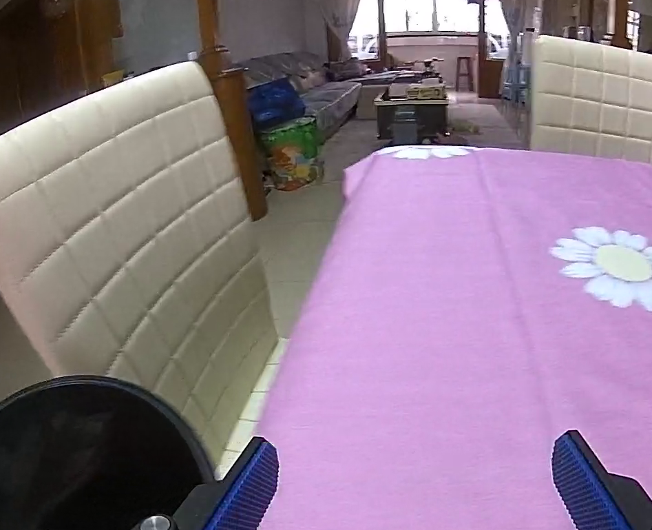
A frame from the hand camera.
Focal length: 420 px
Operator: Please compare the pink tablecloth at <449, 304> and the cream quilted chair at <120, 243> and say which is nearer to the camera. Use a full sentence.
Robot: Comparing how far the pink tablecloth at <449, 304> and the cream quilted chair at <120, 243> are from the camera, the nearer is the pink tablecloth.
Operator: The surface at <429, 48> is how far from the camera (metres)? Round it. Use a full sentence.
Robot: The camera sees the surface at <429, 48> at a depth of 5.31 metres.
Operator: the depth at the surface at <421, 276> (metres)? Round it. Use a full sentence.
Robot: The distance from the camera to the surface at <421, 276> comes out to 0.33 metres.
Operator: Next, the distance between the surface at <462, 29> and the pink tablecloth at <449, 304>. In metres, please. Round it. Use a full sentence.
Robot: A string stretched from the surface at <462, 29> to the pink tablecloth at <449, 304> would measure 6.04 metres.
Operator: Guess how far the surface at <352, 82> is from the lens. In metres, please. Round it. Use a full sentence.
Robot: The depth of the surface at <352, 82> is 4.78 metres.
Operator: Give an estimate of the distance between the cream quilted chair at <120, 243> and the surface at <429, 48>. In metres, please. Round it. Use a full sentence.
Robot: The direct distance between the cream quilted chair at <120, 243> and the surface at <429, 48> works out to 5.97 metres.
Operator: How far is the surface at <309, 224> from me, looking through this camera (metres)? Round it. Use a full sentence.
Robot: The range from the camera to the surface at <309, 224> is 2.32 metres.
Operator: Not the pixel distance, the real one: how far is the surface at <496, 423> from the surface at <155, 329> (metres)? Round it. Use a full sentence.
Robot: Measured point to point, the surface at <496, 423> and the surface at <155, 329> are 0.39 metres apart.
